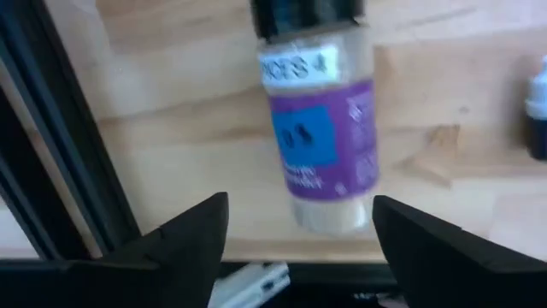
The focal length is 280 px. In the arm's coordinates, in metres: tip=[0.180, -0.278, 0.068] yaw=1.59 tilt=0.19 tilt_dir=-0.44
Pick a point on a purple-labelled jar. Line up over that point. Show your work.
Purple-labelled jar: pixel (320, 141)
Where the gripper would land: (301, 185)
Error right in the picture ~ 0.006 m
Error up in the picture ~ 0.022 m
Picture right, in the arm's axes = (cos(yaw), sin(yaw)) = (cos(1.59), sin(1.59)) = (-0.019, 1.000)
Picture up, in the arm's axes = (-sin(yaw), cos(yaw)) = (-1.000, -0.019)
Move = error right * picture right + error up * picture up = 0.006 * (-0.019, 1.000) + 0.022 * (-1.000, -0.019) = (-0.022, 0.006) m
New position = tip + move = (0.180, -0.278) + (-0.022, 0.006) = (0.158, -0.272) m
Length of the move = sqrt((-0.022)**2 + 0.006**2) = 0.023 m
Lined up before moving (within 0.02 m)? 0.023 >= 0.02, so no
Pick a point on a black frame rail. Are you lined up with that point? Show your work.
Black frame rail: pixel (84, 171)
Where the gripper would land: (301, 185)
Error right in the picture ~ -0.134 m
Error up in the picture ~ -0.020 m (measured in the arm's xy plane; from this camera angle, the point appears above the landing spot)
Picture right, in the arm's axes = (cos(yaw), sin(yaw)) = (cos(1.59), sin(1.59)) = (-0.019, 1.000)
Picture up, in the arm's axes = (-sin(yaw), cos(yaw)) = (-1.000, -0.019)
Move = error right * picture right + error up * picture up = -0.134 * (-0.019, 1.000) + (-0.020) * (-1.000, -0.019) = (0.023, -0.134) m
New position = tip + move = (0.180, -0.278) + (0.023, -0.134) = (0.203, -0.412) m
Length of the move = sqrt(0.023**2 + (-0.134)**2) = 0.136 m
Lined up (within 0.02 m)? 0.136 >= 0.02, so no
